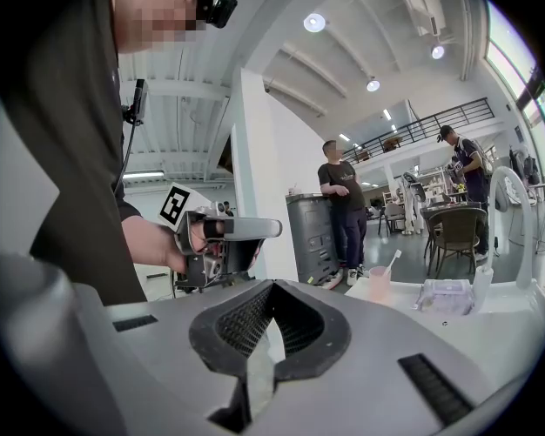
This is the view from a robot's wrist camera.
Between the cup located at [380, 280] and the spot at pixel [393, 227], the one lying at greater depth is the spot at pixel [393, 227].
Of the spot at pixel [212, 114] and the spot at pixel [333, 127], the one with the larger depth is the spot at pixel [333, 127].
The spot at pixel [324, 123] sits 5.36 m from the camera.
